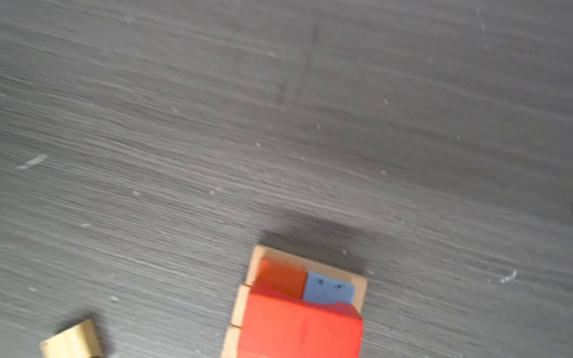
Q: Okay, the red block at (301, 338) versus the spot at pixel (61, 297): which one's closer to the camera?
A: The red block at (301, 338) is nearer.
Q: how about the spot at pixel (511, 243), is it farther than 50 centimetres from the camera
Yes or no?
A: no
